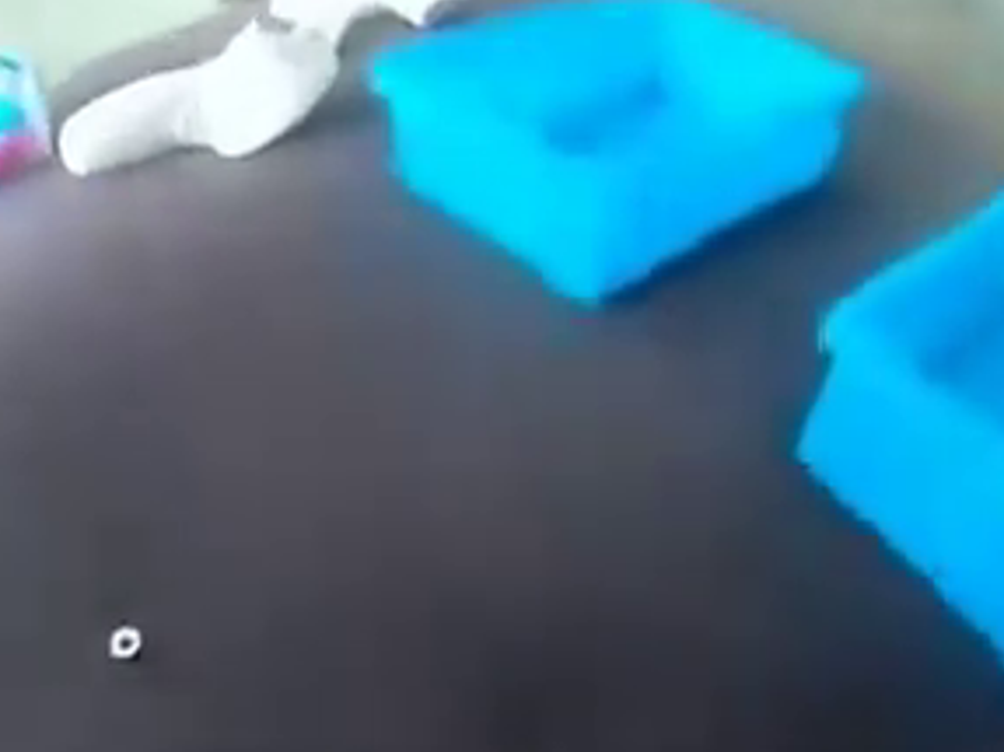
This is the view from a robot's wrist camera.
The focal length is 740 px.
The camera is 16.2 centimetres above the table.
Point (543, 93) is 1.8 centimetres above the table.
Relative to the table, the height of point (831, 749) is 0.0 centimetres.
